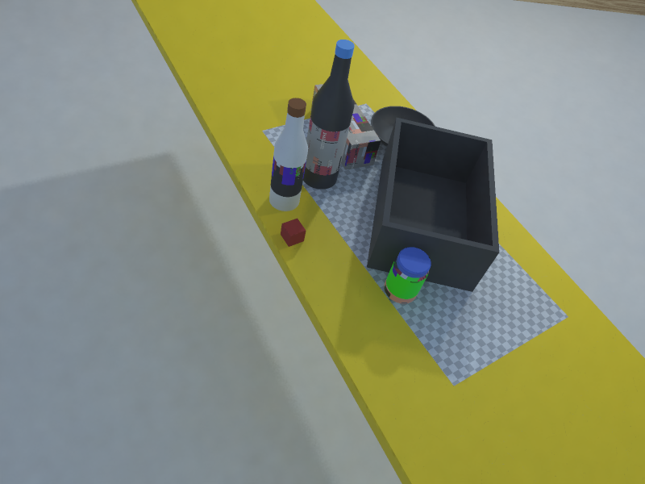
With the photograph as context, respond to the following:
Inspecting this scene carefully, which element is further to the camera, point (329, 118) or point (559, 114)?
point (559, 114)

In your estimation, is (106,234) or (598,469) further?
(106,234)

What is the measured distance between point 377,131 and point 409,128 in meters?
0.146

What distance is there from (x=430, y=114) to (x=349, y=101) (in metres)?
1.505

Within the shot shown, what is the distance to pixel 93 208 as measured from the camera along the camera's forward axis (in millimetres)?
1698

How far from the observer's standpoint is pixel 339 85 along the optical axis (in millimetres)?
886

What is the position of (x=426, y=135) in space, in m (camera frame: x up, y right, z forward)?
(0.218, 0.213, 1.051)

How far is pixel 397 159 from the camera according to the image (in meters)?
1.111

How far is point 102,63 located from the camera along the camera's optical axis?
2188 mm

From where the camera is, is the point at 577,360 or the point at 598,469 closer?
the point at 598,469

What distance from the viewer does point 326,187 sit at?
41.46 inches

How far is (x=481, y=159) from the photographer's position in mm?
1048

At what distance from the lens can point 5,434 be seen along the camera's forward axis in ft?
4.052

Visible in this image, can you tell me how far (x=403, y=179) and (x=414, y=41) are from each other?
1.860 m

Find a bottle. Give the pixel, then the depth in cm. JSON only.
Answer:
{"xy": [330, 122], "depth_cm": 92.2}

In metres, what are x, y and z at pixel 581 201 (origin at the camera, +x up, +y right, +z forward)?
(0.166, 1.055, 2.093)

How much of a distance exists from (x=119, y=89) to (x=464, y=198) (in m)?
1.600

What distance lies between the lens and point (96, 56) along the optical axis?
2212mm
